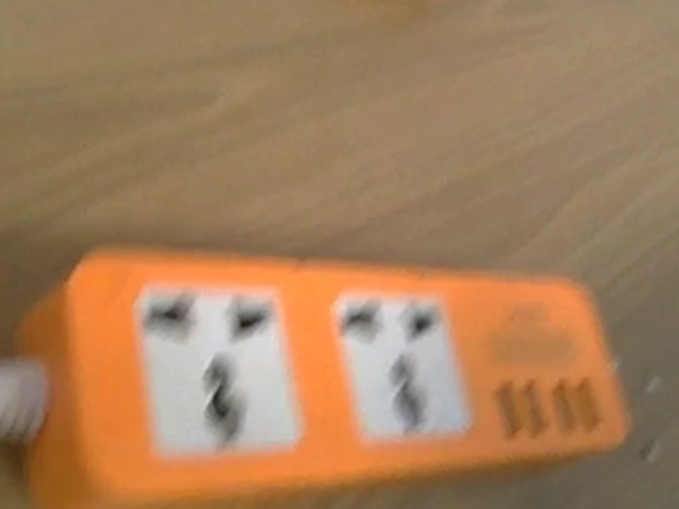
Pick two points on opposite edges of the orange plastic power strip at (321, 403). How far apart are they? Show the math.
True span ~ 5.0 cm
Edges: (305, 262), (331, 485)
Apparent span = sqrt((331 - 305)**2 + (485 - 262)**2) = 225 px
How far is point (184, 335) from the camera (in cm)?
17.9
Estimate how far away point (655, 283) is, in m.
0.338
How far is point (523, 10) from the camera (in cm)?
36.1
